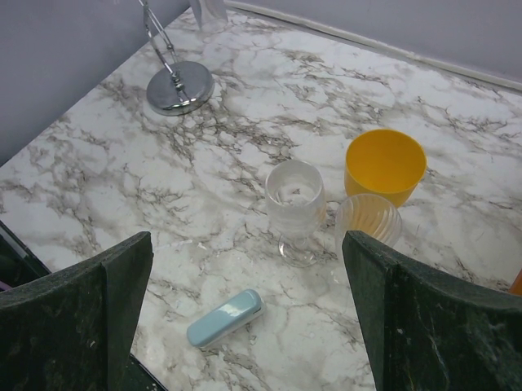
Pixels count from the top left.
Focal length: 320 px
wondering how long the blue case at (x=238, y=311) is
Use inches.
4.2 inches

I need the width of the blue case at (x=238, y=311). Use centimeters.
3.4 centimeters

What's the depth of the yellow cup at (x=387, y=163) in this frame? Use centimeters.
37.5 centimeters

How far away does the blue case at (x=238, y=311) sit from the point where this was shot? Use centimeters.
39.9 centimeters

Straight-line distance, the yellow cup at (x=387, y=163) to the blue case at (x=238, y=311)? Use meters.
0.254 meters

